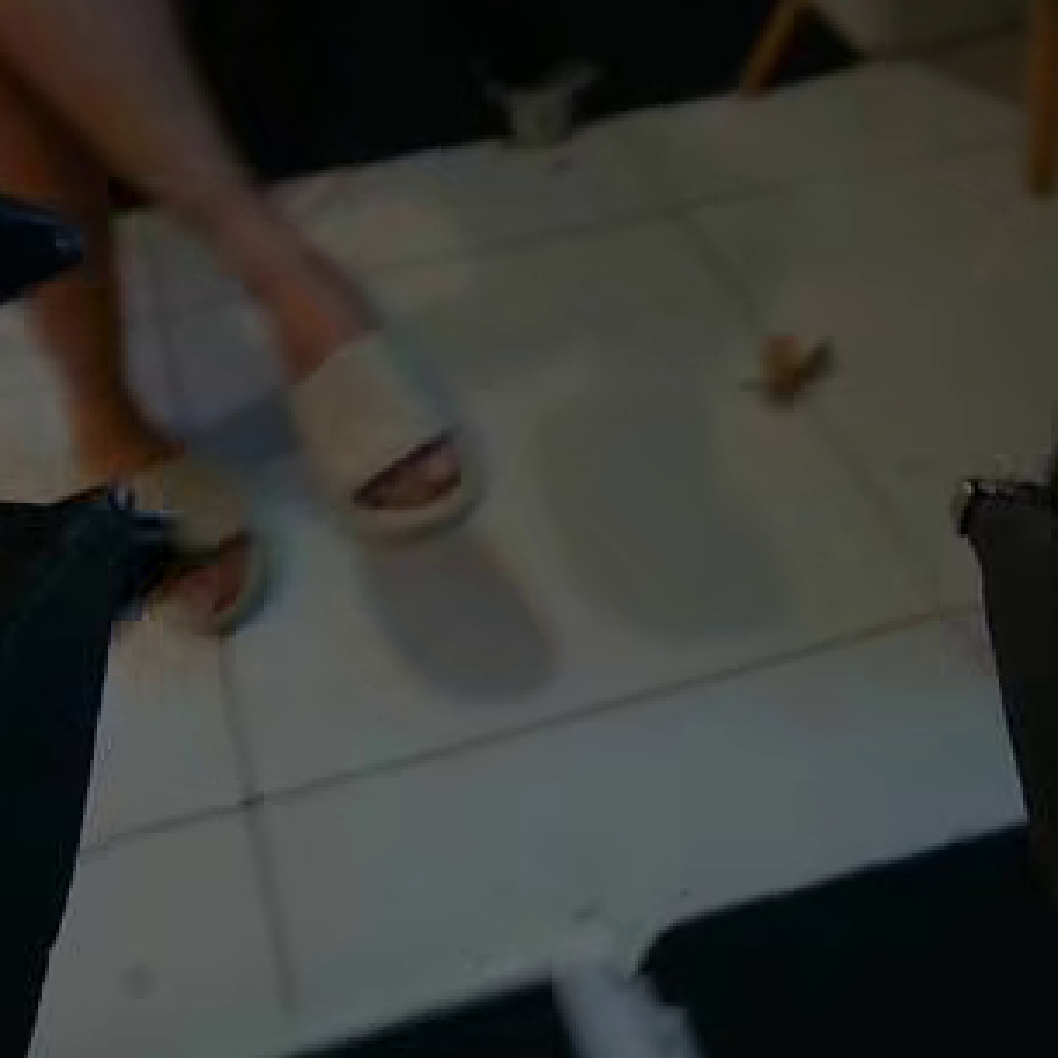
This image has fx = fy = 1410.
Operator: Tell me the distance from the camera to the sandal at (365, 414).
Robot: It's about 91.5cm away.
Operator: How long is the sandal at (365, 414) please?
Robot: around 13.0cm
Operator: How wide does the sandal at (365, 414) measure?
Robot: Probably around 8.8cm.
